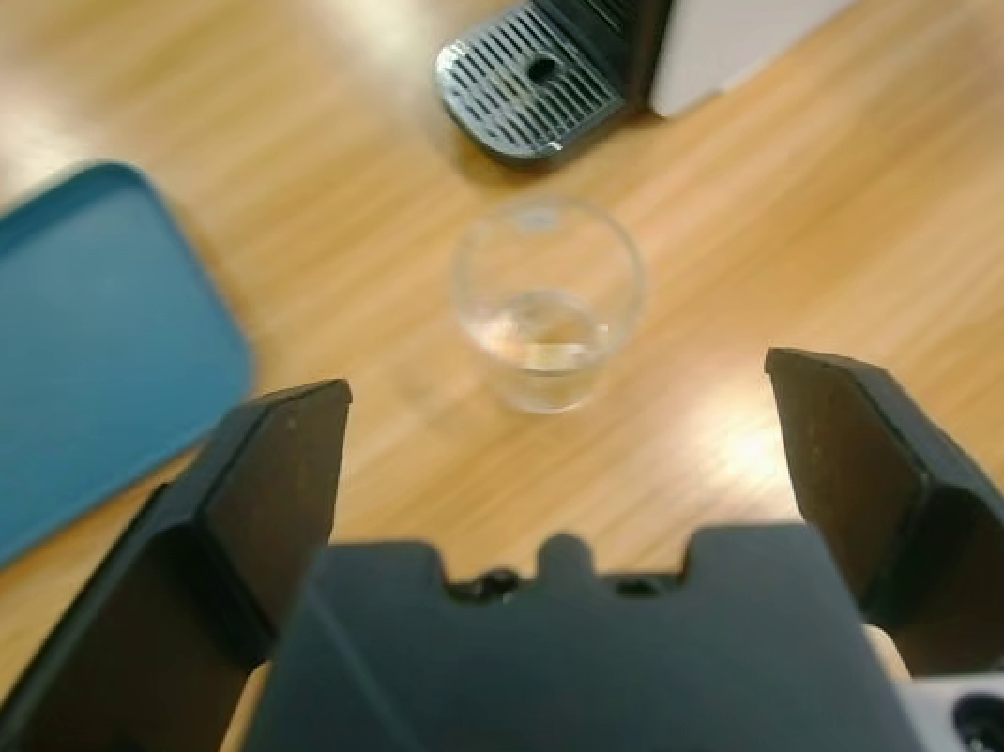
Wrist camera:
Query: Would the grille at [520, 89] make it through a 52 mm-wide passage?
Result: No
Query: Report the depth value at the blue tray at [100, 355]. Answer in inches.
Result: About 10.9 in
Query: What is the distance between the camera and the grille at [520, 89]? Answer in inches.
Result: About 11.4 in
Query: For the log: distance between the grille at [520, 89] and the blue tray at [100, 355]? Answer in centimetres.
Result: About 25.3 cm
